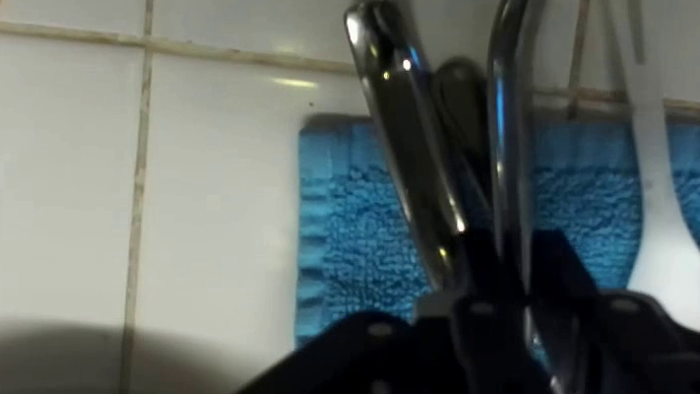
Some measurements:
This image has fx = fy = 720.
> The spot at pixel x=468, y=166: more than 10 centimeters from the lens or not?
Yes.
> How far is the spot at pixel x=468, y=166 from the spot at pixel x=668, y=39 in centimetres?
About 6.1 centimeters.
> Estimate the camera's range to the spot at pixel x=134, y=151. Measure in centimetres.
About 19.3 centimeters.
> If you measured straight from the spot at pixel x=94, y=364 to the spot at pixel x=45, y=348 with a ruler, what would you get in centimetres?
About 1.4 centimeters.
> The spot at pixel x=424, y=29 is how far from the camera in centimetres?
About 18.3 centimeters.
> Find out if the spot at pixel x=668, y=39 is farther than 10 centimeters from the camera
Yes.
